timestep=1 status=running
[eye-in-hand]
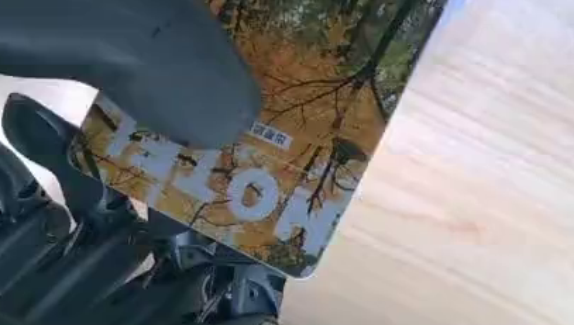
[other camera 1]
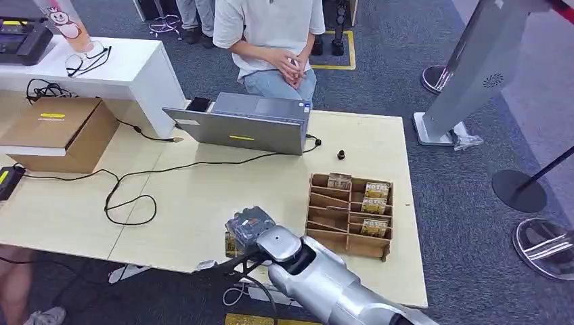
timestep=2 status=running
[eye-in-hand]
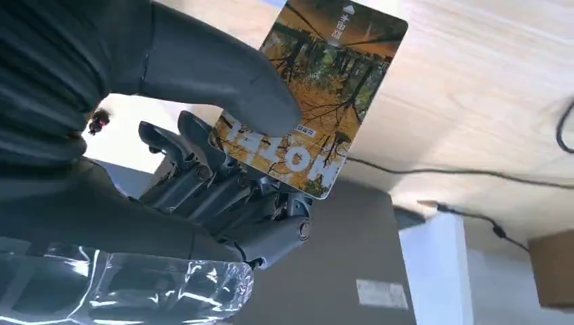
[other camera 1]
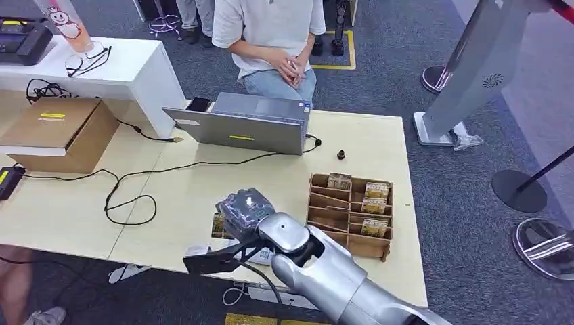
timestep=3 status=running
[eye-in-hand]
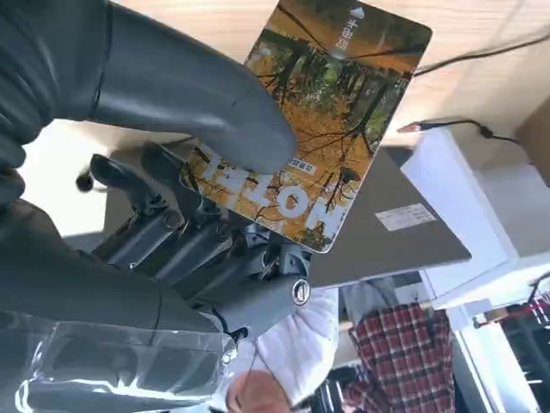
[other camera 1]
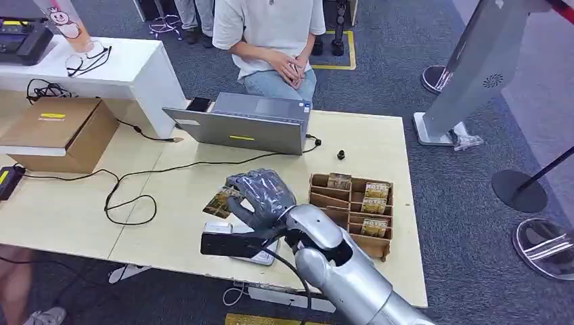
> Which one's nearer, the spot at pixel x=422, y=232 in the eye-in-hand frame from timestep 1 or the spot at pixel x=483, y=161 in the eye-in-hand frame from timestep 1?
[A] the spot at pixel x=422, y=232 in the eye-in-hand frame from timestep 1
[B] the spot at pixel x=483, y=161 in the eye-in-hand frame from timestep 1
[B] the spot at pixel x=483, y=161 in the eye-in-hand frame from timestep 1
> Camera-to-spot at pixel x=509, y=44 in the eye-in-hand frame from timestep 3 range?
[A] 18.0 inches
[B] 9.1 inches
[A] 18.0 inches
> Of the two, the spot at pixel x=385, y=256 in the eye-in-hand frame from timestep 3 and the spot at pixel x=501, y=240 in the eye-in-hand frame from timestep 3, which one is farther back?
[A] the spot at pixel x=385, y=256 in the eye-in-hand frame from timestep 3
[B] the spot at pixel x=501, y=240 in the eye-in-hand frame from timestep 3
[B] the spot at pixel x=501, y=240 in the eye-in-hand frame from timestep 3
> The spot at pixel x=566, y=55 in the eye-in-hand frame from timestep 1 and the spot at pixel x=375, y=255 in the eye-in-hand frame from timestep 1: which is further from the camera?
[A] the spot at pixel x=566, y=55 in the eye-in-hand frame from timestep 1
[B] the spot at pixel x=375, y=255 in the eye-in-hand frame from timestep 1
[B] the spot at pixel x=375, y=255 in the eye-in-hand frame from timestep 1
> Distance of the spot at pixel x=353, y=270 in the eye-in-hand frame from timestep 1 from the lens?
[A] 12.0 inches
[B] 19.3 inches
[A] 12.0 inches
